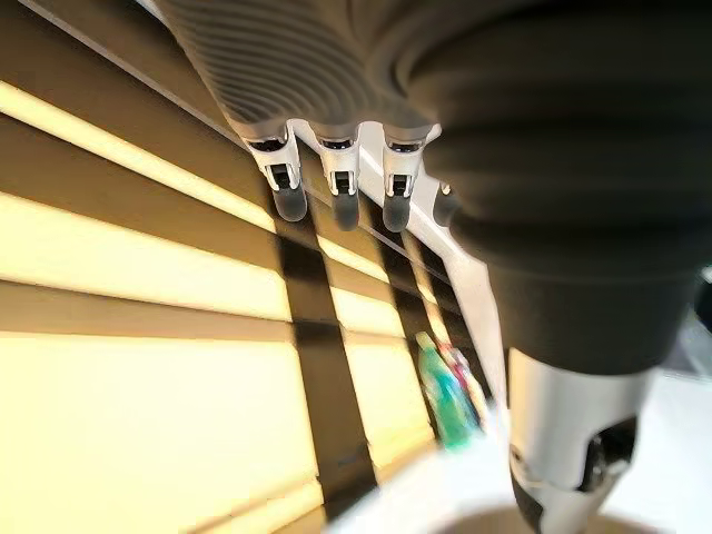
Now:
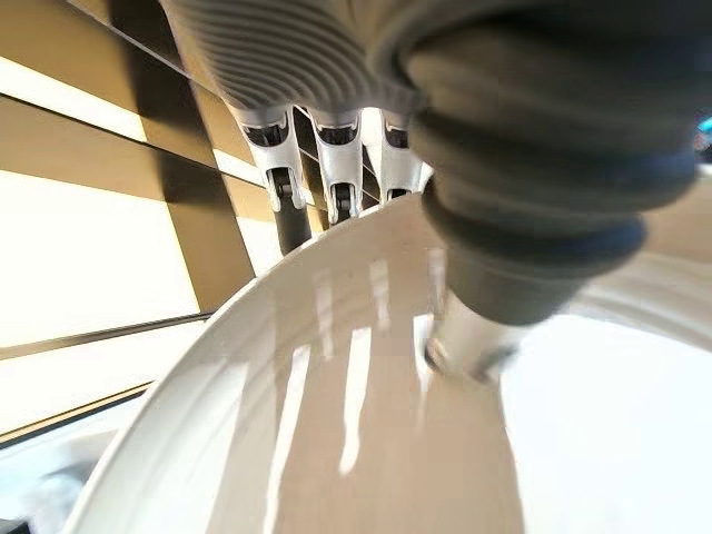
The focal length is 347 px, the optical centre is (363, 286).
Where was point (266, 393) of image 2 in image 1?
out of view
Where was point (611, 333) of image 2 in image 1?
out of view
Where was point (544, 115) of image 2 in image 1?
on the gripper
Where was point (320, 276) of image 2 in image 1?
out of view
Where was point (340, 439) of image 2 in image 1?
out of view
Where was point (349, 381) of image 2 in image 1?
out of view
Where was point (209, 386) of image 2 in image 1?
out of view
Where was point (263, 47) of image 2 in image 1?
on the gripper
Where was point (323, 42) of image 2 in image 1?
on the gripper
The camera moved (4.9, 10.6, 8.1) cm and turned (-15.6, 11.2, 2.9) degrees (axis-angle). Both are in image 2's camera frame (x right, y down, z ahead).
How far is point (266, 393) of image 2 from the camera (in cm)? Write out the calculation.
Same point in image 1: out of view, so can't triangulate
Depth ≈ 11.1 cm
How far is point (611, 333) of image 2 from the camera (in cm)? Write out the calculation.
Same point in image 1: out of view, so can't triangulate
Depth ≈ 12.3 cm
